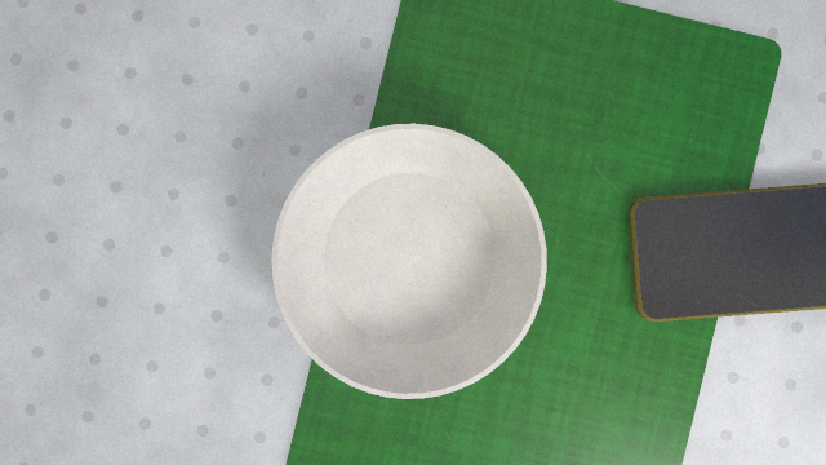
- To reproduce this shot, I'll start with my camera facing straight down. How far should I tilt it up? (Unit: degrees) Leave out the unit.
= 0
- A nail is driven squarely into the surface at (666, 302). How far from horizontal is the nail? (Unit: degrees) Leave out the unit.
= 90
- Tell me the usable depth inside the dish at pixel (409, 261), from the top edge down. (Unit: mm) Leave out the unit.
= 35
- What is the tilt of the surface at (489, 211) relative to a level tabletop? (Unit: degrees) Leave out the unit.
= 57
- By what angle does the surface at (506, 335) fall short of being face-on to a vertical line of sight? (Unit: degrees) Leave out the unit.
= 62
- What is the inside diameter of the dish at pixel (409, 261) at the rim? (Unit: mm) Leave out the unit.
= 144
